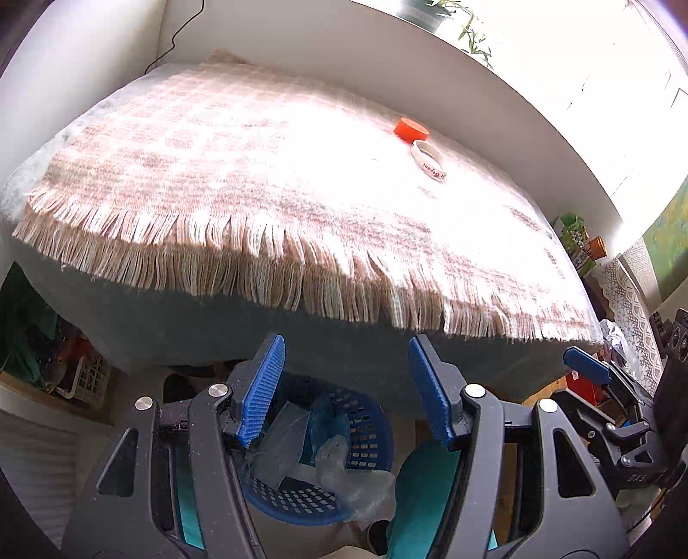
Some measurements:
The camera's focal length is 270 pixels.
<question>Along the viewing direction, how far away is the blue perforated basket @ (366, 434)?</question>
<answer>0.390 m</answer>
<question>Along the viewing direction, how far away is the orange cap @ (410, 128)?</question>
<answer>0.307 m</answer>
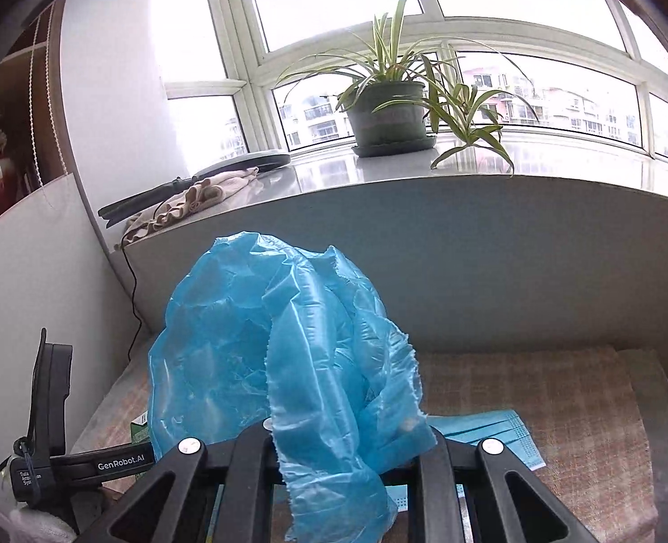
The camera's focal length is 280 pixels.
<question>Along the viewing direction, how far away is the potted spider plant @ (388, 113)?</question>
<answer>0.371 m</answer>
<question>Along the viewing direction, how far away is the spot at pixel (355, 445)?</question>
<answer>0.060 m</answer>
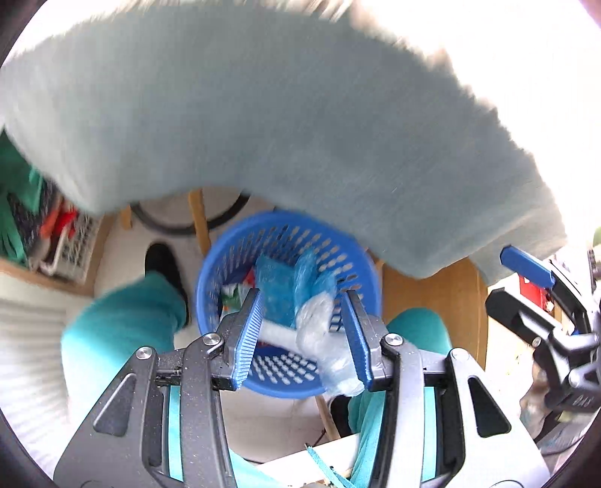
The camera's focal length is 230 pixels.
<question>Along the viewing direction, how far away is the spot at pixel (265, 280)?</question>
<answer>0.383 m</answer>
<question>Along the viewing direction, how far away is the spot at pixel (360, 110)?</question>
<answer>0.101 m</answer>
